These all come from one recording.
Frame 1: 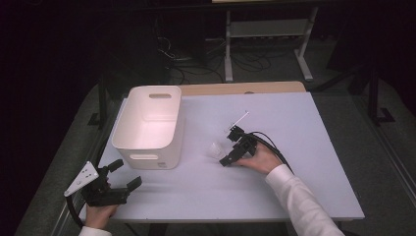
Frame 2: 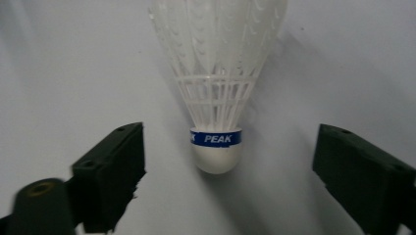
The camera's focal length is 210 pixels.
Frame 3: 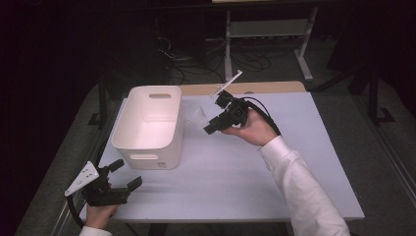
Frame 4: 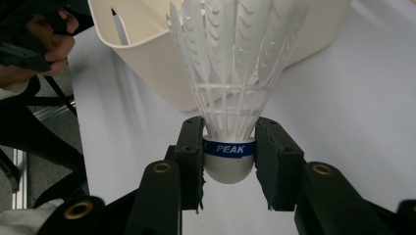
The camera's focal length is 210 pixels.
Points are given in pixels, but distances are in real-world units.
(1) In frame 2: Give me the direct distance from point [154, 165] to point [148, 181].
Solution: Roughly 1.0 centimeters
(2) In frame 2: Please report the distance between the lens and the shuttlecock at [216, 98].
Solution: Roughly 9.3 centimeters
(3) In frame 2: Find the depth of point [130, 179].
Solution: Roughly 7.6 centimeters
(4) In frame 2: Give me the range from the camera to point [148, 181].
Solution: Roughly 12.8 centimeters
